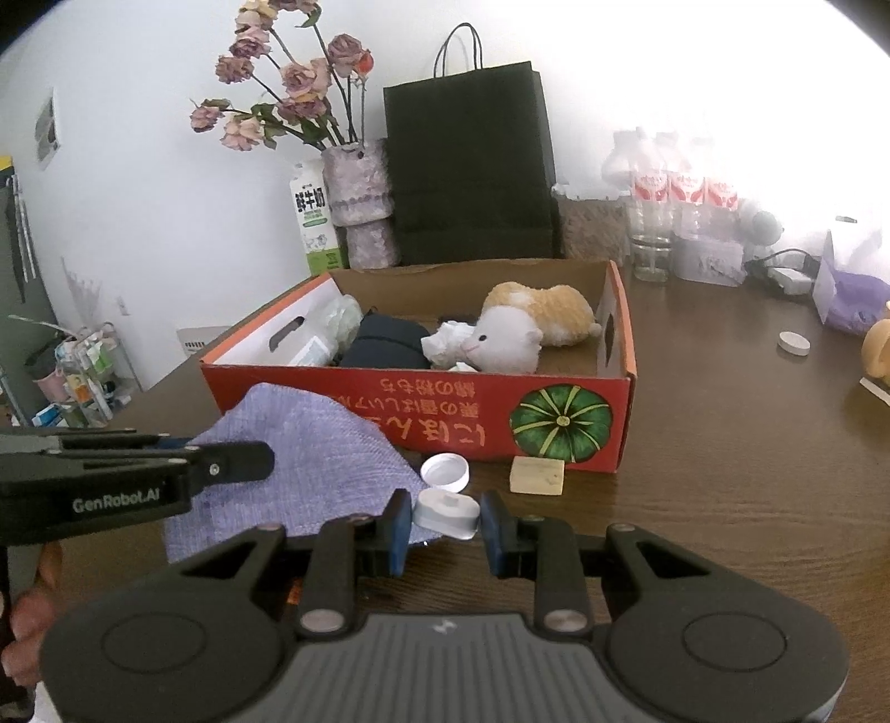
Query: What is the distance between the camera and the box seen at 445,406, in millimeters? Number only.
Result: 251
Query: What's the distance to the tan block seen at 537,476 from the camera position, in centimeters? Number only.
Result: 24.1
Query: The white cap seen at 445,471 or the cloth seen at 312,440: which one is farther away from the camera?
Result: white cap
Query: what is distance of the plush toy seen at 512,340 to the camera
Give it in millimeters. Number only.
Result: 319
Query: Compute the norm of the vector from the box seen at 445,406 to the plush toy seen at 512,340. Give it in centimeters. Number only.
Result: 10.0
